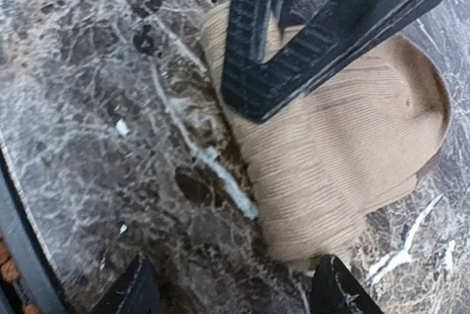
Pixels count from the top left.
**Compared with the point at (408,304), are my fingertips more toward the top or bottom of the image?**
top

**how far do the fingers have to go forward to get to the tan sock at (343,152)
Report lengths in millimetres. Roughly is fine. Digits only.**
56

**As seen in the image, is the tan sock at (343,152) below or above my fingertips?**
above

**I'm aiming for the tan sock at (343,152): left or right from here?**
right

